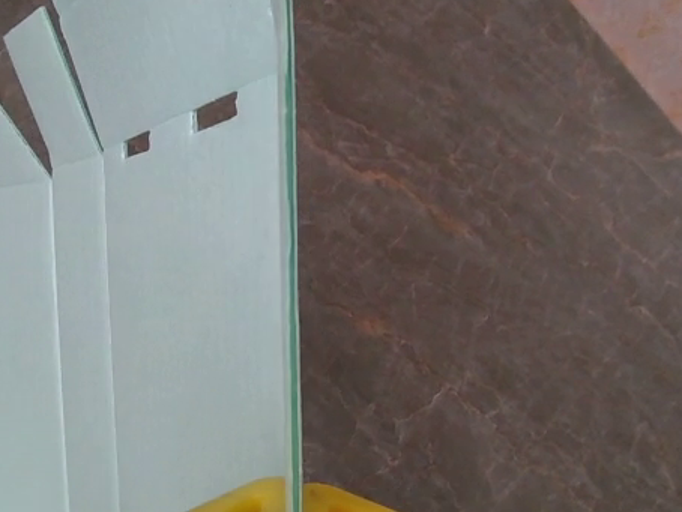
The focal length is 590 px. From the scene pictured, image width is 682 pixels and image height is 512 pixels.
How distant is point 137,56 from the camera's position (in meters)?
0.141

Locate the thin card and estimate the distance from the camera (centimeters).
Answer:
[178,283], 13.6 centimeters

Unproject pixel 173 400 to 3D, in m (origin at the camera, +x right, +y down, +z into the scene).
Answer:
(-0.040, 0.035, 0.138)

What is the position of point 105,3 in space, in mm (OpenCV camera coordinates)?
(-58, -62, 143)

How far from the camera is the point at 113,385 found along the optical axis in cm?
16.3

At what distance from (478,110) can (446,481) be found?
0.934ft

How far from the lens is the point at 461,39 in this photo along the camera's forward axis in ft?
1.660

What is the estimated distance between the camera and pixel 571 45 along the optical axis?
1.760 feet

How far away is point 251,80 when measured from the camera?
113 mm

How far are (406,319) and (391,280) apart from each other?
0.093 ft

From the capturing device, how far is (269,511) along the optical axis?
0.078 meters

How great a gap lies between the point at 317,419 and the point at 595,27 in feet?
1.457

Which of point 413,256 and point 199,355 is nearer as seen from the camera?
point 199,355

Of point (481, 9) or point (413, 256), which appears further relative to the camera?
point (481, 9)

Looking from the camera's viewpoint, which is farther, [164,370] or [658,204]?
[658,204]

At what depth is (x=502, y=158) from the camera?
18.26 inches

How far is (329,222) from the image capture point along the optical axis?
40.3 cm

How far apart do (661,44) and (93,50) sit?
0.510 meters
